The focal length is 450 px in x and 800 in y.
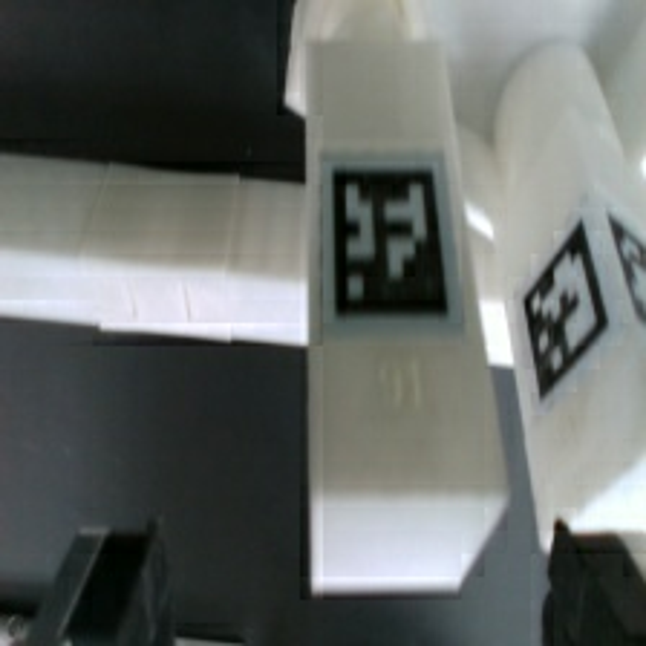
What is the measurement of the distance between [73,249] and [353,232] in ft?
0.380

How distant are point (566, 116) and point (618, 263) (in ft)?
0.105

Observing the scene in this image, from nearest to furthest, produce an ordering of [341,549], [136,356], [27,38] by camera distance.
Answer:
[341,549] → [27,38] → [136,356]

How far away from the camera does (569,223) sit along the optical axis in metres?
0.114

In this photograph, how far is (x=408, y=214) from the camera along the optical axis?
8.4cm

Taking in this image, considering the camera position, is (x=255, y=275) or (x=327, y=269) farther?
(x=255, y=275)

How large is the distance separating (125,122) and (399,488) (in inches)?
5.44

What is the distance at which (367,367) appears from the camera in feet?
0.245

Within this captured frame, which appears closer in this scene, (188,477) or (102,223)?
(102,223)

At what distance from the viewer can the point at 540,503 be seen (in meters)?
0.105

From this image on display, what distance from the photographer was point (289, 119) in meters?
0.161

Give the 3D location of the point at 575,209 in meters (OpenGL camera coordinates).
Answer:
(0.061, 0.015, -0.113)

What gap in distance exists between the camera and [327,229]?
0.272 feet

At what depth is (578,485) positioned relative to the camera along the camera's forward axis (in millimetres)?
97

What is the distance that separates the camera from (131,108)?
0.162m

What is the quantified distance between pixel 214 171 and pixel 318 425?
0.382ft

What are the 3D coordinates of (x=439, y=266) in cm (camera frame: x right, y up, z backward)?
(2.0, 0.5, -8.1)

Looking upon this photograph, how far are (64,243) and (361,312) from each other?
12.4cm

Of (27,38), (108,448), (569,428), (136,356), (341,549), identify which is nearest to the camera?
(341,549)

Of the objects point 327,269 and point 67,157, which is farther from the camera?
point 67,157

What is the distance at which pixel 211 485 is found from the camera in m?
0.275

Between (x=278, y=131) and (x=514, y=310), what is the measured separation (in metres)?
0.087

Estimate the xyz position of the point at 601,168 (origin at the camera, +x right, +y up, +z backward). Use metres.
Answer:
(0.069, 0.021, -0.116)
